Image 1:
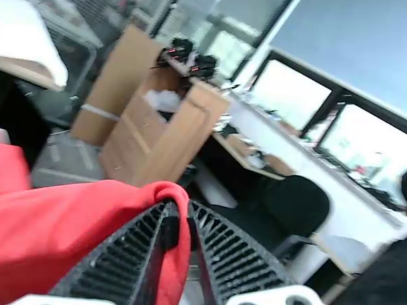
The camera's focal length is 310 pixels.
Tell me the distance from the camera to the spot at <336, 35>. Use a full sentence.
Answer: Looking through the camera, the spot at <336, 35> is about 2.11m away.
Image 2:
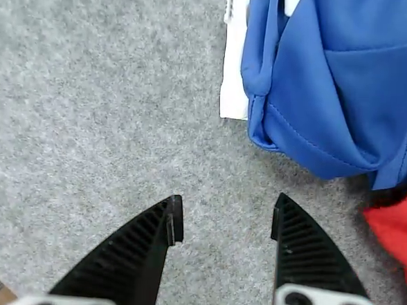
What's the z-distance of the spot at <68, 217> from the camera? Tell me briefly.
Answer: The spot at <68, 217> sits 0.20m from the camera.
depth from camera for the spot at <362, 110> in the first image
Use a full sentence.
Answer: The camera depth at the spot at <362, 110> in the first image is 2.02m.
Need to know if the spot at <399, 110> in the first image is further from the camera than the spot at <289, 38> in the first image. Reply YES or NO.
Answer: NO
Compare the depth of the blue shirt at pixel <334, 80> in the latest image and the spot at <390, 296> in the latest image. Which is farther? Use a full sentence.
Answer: Of the two, the blue shirt at pixel <334, 80> in the latest image and the spot at <390, 296> in the latest image, the farther is the spot at <390, 296> in the latest image.
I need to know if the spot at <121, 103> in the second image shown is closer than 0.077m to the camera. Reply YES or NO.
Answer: NO
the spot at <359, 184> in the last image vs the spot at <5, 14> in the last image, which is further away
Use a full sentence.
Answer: Between the spot at <359, 184> in the last image and the spot at <5, 14> in the last image, the object deeper in the scene is the spot at <359, 184> in the last image.
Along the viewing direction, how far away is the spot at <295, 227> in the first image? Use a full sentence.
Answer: Seen from the camera, the spot at <295, 227> in the first image lies at a depth of 1.69m.
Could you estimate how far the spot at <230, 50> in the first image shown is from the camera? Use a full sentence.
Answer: The photo places the spot at <230, 50> in the first image shown at a depth of 2.54m.
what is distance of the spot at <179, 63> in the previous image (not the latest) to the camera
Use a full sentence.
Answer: The spot at <179, 63> in the previous image (not the latest) appears at a camera distance of 1.87m.
